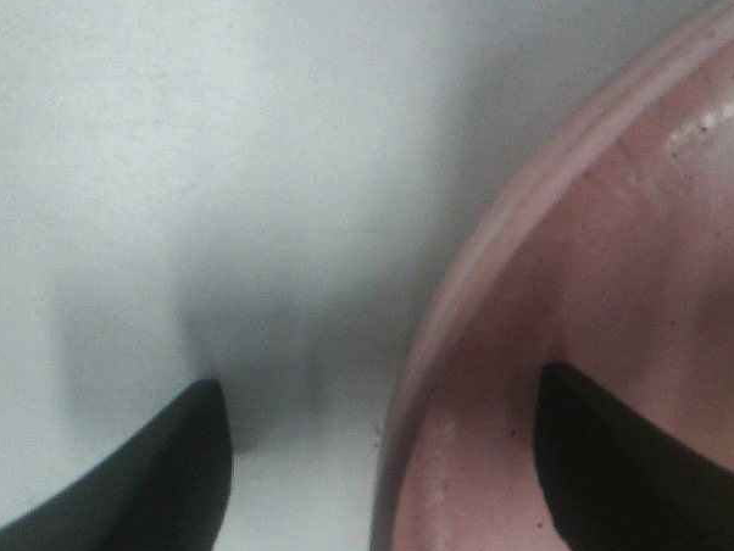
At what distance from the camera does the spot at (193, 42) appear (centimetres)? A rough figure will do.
10 centimetres

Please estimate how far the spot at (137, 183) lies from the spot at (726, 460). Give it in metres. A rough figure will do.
0.13 metres

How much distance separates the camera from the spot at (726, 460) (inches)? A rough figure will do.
5 inches

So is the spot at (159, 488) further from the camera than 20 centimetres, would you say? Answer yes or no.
no

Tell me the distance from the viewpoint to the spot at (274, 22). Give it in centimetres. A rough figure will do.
10 centimetres

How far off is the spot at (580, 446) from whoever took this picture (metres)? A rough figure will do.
0.10 metres

